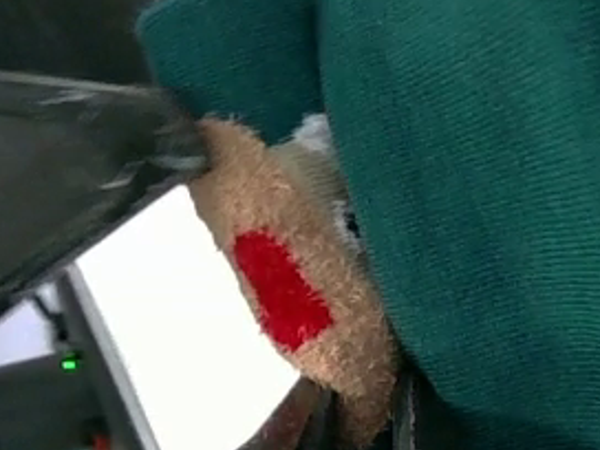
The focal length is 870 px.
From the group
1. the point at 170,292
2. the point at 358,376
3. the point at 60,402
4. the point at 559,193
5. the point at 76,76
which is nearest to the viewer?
the point at 559,193

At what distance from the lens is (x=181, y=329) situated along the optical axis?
1.082 ft

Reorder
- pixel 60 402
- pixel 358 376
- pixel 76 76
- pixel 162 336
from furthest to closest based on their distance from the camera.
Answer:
1. pixel 60 402
2. pixel 162 336
3. pixel 76 76
4. pixel 358 376

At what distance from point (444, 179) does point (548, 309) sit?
23 millimetres

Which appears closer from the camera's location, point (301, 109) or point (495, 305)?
point (495, 305)

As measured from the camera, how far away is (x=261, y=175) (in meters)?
0.136

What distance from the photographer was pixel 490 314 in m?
0.114

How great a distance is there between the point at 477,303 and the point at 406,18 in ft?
0.129

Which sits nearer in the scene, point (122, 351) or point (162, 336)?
point (162, 336)

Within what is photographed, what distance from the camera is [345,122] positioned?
5.14 inches

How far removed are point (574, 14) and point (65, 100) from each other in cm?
7.2

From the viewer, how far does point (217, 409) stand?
30.3 centimetres

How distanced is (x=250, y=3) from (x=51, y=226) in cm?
4.5

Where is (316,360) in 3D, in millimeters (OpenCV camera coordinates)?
(3, 21, 133)

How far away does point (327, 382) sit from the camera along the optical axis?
132mm

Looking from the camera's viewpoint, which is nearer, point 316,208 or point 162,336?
point 316,208

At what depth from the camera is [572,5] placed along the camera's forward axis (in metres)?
0.093

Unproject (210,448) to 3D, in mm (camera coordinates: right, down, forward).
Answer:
(-33, 83, 324)

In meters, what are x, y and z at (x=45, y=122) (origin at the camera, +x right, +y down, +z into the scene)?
(-0.036, -0.014, 0.128)

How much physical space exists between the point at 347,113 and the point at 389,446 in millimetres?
52

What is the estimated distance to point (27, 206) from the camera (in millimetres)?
133

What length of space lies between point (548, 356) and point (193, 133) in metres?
0.062

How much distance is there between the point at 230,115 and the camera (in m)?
0.137
